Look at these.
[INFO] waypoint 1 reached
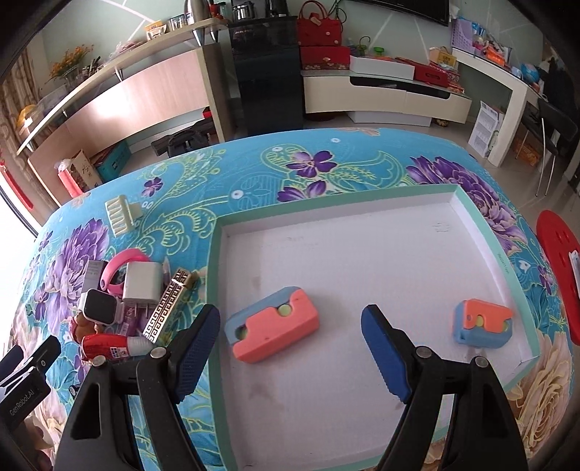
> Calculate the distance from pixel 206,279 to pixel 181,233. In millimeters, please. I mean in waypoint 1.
~103mm
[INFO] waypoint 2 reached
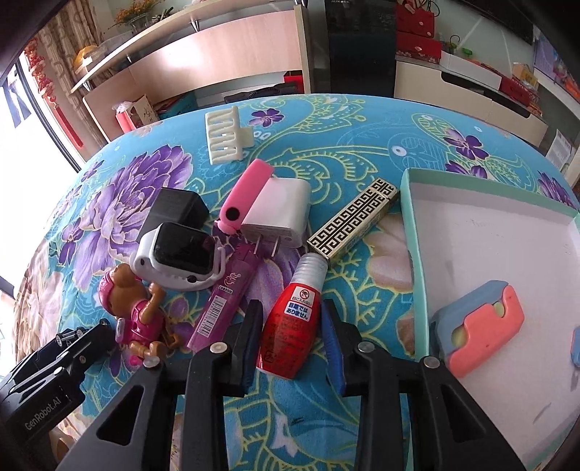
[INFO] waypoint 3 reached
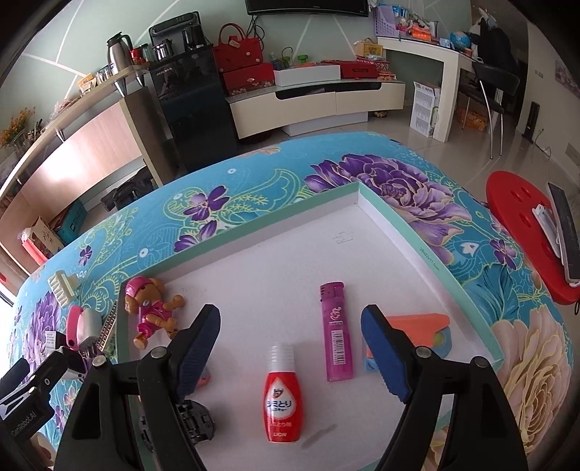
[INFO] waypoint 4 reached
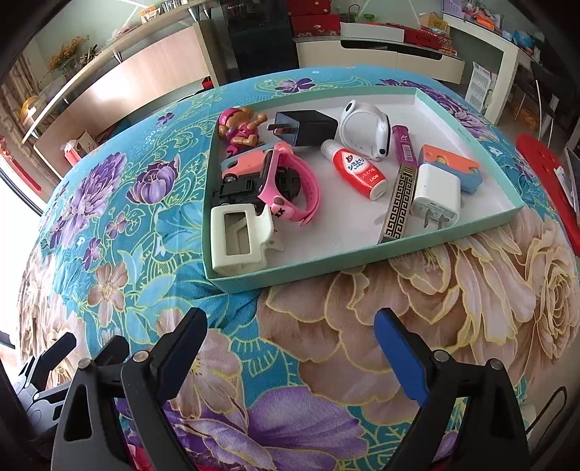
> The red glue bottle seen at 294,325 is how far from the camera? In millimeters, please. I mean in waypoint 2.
Maybe 106mm.
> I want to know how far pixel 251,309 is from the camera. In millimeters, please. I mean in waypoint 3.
I'd estimate 188mm.
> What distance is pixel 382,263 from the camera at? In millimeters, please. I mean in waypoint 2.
135mm or so.
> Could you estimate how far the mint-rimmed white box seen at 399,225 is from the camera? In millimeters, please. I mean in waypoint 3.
194mm from the camera.
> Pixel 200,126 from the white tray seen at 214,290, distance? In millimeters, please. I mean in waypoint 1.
That's roughly 1209mm.
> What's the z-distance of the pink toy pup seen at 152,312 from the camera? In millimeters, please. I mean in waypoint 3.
I'd say 163mm.
